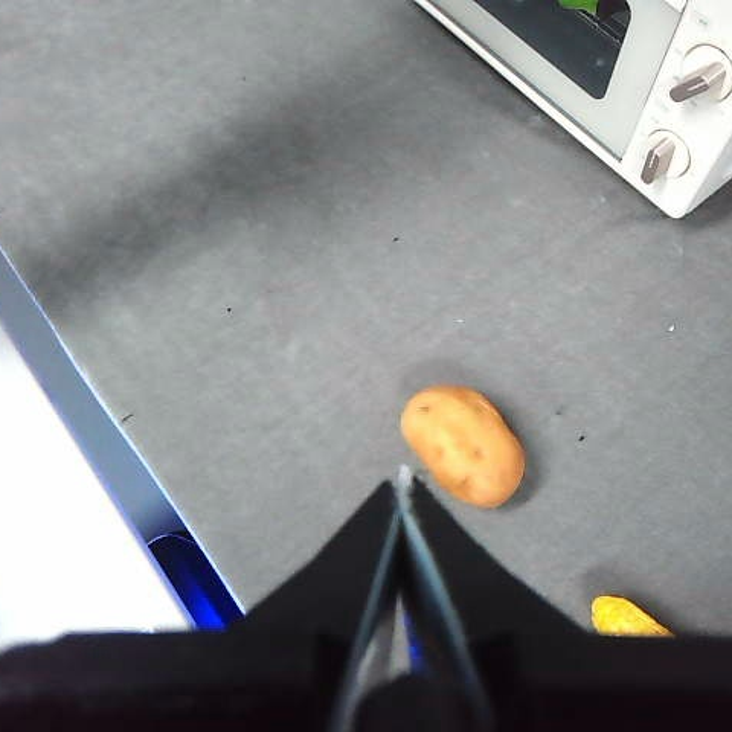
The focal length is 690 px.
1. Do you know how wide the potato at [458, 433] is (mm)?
58
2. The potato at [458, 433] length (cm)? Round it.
9
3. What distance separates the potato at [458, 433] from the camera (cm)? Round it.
44
